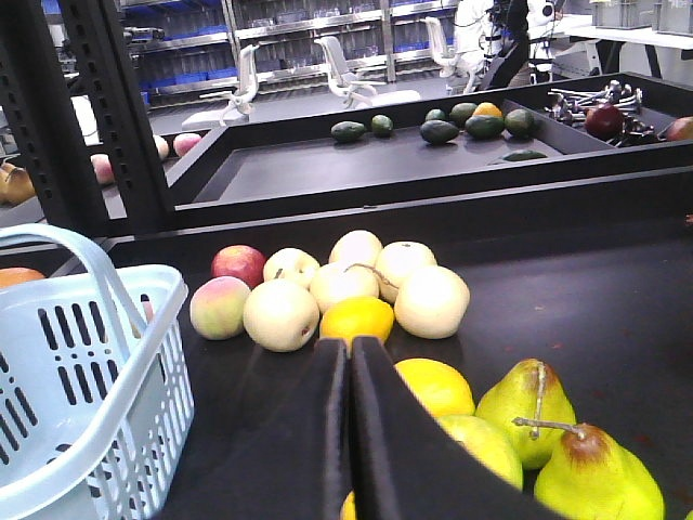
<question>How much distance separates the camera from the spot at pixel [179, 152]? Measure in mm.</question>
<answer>1523 mm</answer>
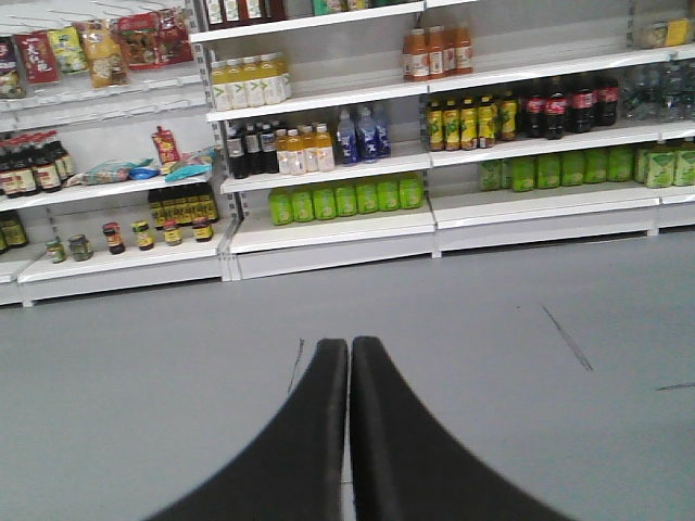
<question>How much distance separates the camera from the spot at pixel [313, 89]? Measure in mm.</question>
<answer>2427 mm</answer>
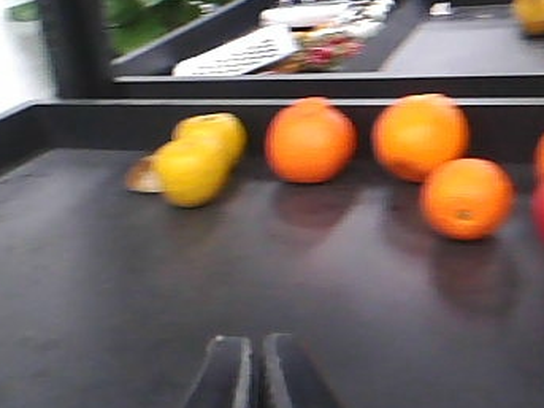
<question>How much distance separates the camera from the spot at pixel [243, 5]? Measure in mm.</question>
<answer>1699 mm</answer>
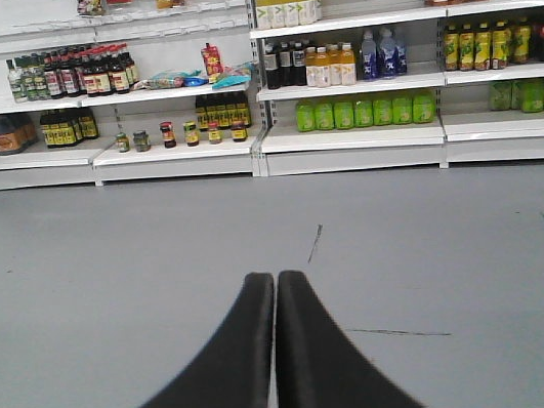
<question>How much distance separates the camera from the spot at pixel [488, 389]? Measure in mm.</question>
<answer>1237 mm</answer>
